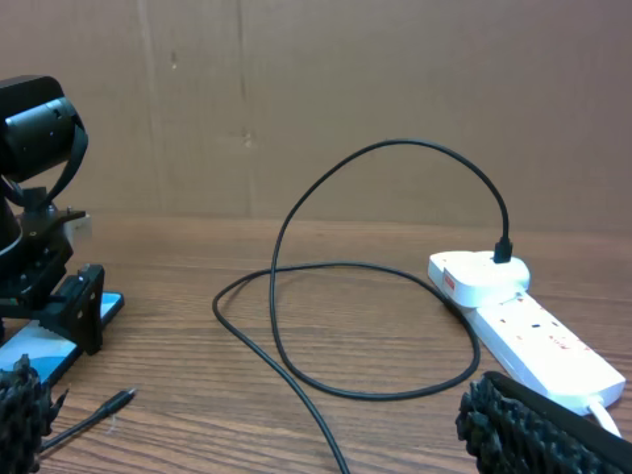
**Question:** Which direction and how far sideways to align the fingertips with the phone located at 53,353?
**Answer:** 0.191 metres left

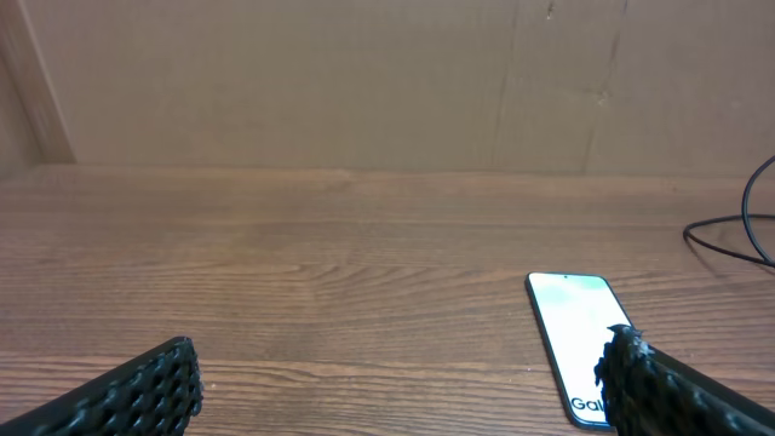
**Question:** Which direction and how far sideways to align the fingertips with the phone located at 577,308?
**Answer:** 0.165 metres right

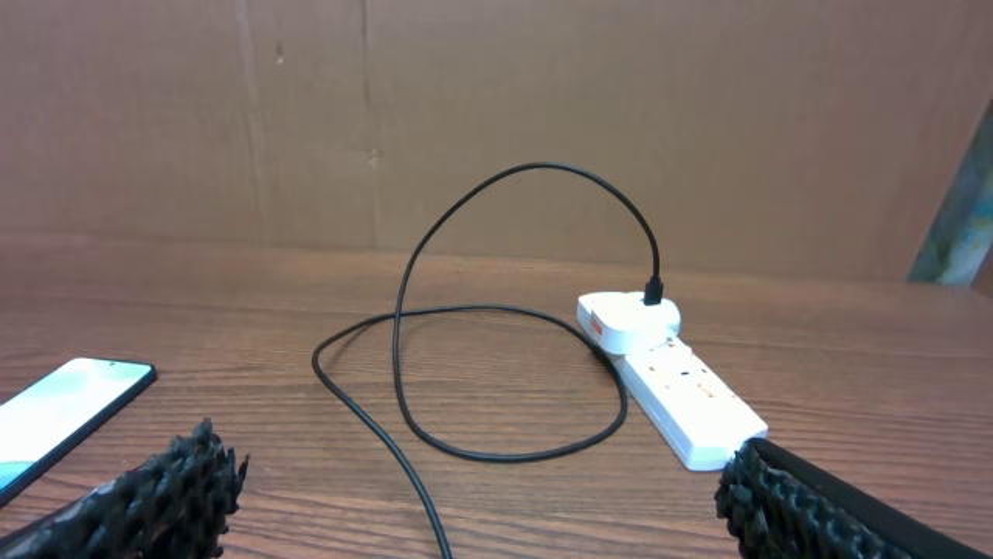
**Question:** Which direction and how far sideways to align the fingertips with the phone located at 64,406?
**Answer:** 0.304 metres left

